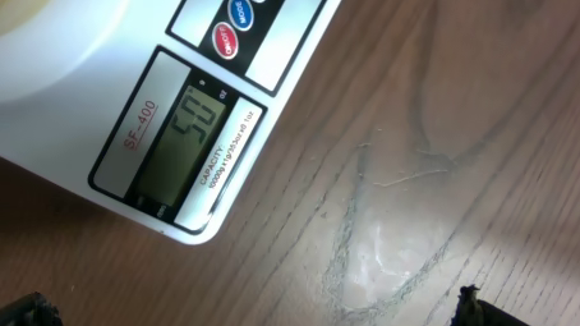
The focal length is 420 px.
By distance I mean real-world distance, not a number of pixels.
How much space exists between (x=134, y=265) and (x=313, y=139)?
0.358 ft

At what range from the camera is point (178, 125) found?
180 mm

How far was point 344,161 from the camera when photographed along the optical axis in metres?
0.218

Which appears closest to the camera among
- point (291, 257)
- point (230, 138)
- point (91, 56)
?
point (91, 56)

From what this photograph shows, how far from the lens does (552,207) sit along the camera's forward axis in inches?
9.60

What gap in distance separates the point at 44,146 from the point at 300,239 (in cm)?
12.7

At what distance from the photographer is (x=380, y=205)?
223mm

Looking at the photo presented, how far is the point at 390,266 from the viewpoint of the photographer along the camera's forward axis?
8.87 inches

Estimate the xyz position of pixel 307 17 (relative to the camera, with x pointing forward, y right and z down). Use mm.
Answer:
(193, 7, -66)

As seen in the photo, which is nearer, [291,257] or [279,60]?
[279,60]

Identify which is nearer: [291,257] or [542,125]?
[291,257]

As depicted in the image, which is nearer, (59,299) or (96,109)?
(96,109)

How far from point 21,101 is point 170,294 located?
111mm

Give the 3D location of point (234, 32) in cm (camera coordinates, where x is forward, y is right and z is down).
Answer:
(18.4, -2.5, -5.7)

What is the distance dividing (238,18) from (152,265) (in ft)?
0.407

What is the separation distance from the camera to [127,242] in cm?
19.7

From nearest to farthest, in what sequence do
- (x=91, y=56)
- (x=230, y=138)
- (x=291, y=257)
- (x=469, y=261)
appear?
(x=91, y=56)
(x=230, y=138)
(x=291, y=257)
(x=469, y=261)

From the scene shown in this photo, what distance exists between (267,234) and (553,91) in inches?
6.95

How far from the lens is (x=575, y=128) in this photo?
244mm

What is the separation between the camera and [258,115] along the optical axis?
191 mm

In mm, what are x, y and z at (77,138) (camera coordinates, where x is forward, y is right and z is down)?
(168, -89, -10)

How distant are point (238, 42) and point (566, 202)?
0.670 ft

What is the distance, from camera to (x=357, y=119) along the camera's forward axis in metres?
0.218
